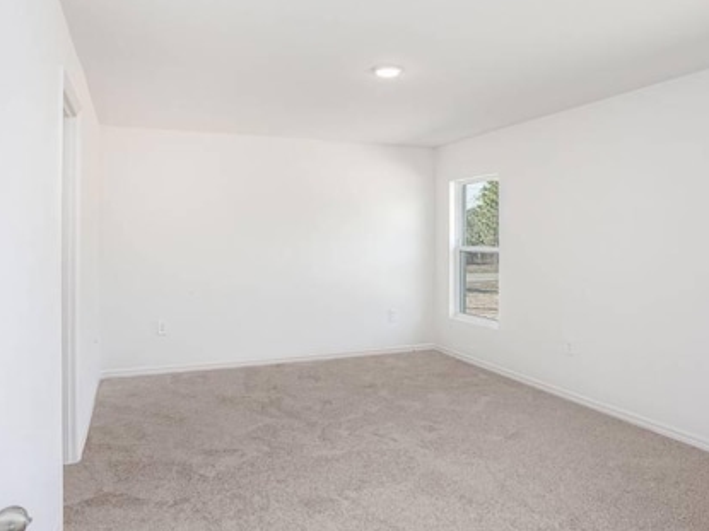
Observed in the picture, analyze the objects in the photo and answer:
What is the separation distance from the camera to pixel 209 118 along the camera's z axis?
15.1 ft

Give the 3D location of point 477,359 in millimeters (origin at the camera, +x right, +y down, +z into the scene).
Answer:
(1227, 927, 5420)

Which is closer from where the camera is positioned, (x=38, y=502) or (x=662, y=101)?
(x=38, y=502)

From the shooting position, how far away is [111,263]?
195 inches

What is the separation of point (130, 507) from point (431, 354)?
149 inches

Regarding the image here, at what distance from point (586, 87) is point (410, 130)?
1.84 m

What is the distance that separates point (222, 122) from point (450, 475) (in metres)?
3.43

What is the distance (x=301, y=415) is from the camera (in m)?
3.94

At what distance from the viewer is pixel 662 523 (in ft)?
7.99

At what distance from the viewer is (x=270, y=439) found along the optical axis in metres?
3.48

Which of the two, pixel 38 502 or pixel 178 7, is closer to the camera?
pixel 38 502

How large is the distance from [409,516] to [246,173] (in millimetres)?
3757

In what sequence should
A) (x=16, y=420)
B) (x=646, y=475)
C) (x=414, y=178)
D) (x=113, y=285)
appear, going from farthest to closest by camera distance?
(x=414, y=178)
(x=113, y=285)
(x=646, y=475)
(x=16, y=420)

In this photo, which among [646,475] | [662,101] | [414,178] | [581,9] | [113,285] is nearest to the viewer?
[581,9]

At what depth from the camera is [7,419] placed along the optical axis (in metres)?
1.52

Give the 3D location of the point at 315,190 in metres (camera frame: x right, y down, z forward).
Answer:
(-0.41, -0.79, 5.63)

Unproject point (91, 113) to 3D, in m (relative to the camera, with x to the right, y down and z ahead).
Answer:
(-1.91, -1.11, 3.91)

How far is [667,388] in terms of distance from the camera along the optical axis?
3522 mm

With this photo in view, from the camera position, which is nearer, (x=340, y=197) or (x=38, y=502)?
(x=38, y=502)

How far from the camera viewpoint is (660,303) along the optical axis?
3.55 m

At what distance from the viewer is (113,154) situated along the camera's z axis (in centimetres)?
492

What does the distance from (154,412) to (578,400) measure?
318 centimetres

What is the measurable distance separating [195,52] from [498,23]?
1.60 metres
